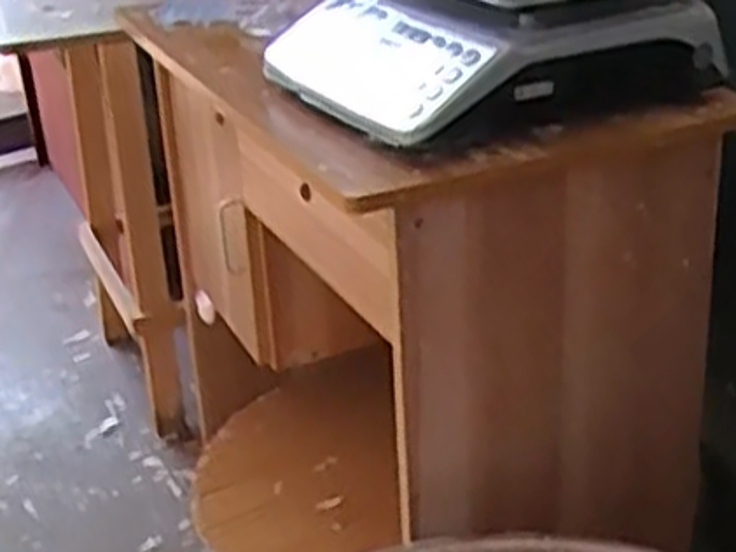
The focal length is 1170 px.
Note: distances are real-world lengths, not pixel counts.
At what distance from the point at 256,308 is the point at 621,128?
612mm

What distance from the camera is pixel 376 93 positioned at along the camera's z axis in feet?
3.683

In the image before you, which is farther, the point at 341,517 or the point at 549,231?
the point at 341,517

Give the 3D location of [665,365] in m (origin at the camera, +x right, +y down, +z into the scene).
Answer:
(0.292, 0.089, 1.138)

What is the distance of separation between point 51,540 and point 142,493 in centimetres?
15.0

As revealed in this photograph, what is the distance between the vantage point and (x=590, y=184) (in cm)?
99.2

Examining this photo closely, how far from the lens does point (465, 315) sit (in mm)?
1026

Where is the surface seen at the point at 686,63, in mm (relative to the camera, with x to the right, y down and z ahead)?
(282, -188, 1017)

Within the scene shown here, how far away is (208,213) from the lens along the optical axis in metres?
1.477

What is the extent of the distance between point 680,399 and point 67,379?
1.378 metres

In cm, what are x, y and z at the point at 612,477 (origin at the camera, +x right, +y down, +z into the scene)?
(24.9, 20.6, 118.3)

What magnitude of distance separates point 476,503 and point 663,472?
0.225 metres

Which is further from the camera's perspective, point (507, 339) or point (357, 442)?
point (357, 442)

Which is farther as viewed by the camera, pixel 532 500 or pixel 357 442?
pixel 357 442

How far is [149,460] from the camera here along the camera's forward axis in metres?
1.926

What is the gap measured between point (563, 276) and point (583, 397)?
14.7 cm

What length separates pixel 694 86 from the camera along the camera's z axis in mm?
1033

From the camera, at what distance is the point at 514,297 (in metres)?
1.031

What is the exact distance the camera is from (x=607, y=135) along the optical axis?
97.7cm

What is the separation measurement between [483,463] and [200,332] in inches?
29.03

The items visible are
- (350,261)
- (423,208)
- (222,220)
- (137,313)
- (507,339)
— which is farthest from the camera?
(137,313)

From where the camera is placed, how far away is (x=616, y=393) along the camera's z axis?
1.133 meters

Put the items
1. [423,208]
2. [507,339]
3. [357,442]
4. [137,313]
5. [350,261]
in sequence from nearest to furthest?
[423,208], [507,339], [350,261], [357,442], [137,313]
